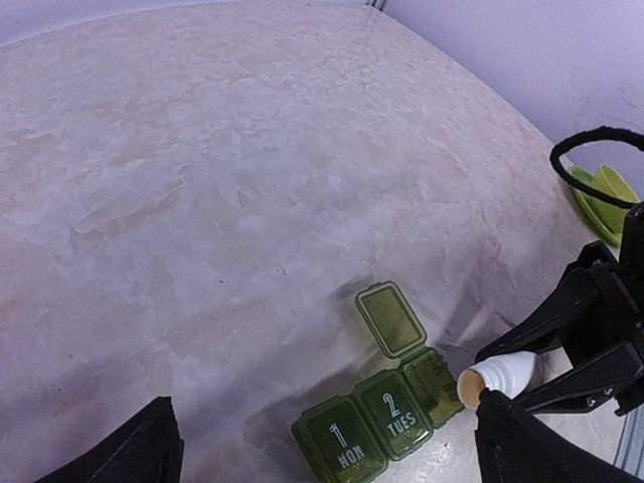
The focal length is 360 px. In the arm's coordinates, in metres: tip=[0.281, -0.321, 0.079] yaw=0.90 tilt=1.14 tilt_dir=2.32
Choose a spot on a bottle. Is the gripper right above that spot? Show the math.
Bottle: pixel (500, 375)
Where the gripper would land: (279, 440)
Offset right in the image ~ 0.097 m
Offset up in the image ~ 0.022 m
Image right, in the arm's axes = (cos(yaw), sin(yaw)) = (cos(0.90), sin(0.90)) = (0.622, 0.783)
Image up, in the arm's axes = (-sin(yaw), cos(yaw)) = (-0.783, 0.622)
Move = offset right * image right + offset up * image up = 0.097 * (0.622, 0.783) + 0.022 * (-0.783, 0.622) = (0.043, 0.090) m
Target = tip + move = (0.281, -0.321) + (0.043, 0.090) = (0.324, -0.231) m
Length of the move = sqrt(0.043**2 + 0.090**2) = 0.100 m
Lined up (within 0.02 m)? 0.100 >= 0.02, so no
